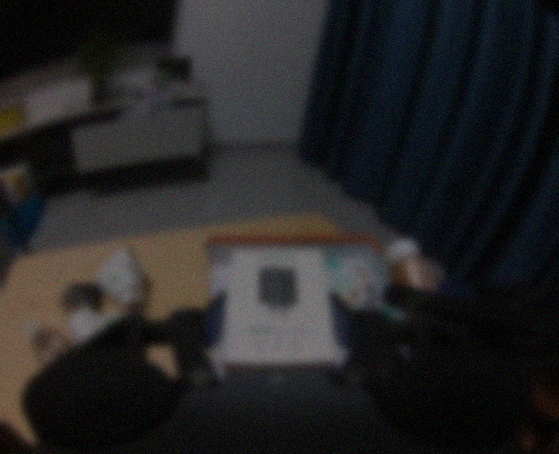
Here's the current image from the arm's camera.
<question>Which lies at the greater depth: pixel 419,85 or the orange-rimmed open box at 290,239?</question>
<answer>pixel 419,85</answer>
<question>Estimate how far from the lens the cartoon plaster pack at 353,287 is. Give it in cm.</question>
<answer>approx. 28.4 centimeters</answer>
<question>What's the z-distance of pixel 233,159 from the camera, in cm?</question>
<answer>approx. 155.7 centimeters</answer>
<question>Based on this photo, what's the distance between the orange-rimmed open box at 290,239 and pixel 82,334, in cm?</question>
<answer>approx. 25.8 centimeters</answer>
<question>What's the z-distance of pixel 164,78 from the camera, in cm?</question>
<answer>approx. 108.8 centimeters</answer>
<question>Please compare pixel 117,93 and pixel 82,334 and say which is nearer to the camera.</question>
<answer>pixel 82,334</answer>
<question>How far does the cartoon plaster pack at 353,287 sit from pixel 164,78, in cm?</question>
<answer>approx. 139.9 centimeters</answer>
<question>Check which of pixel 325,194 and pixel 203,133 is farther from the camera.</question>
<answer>pixel 325,194</answer>
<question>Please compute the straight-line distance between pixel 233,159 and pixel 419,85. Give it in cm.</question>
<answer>approx. 114.7 centimeters</answer>
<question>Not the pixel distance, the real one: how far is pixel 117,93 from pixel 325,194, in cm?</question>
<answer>approx. 132.5 centimeters</answer>
